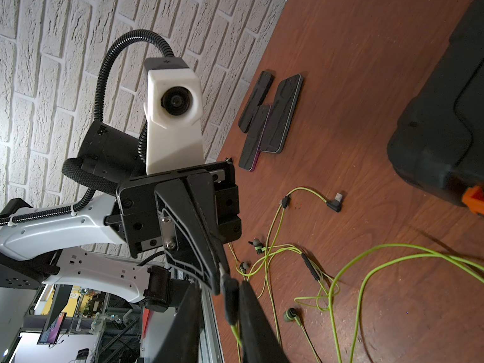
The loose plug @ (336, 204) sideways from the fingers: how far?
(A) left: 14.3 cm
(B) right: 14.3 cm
(B) right: 14.3 cm
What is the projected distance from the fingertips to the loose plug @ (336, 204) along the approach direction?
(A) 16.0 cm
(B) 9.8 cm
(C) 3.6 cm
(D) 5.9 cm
(A) 16.0 cm
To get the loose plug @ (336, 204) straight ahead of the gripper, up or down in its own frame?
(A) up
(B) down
(B) down
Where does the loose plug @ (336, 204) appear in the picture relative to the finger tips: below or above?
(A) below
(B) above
(B) above
